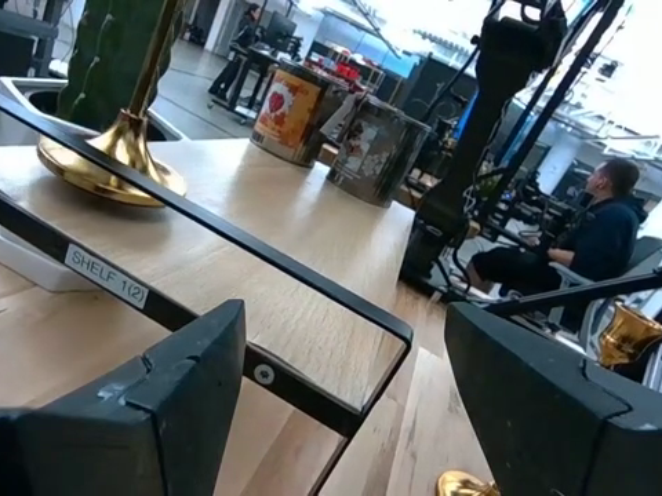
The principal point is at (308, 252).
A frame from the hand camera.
> Tell me the x, y, z offset in metres from the gripper's fingertips to the white label, along camera axes x right, y down, z forward.
-0.094, -0.014, 0.058
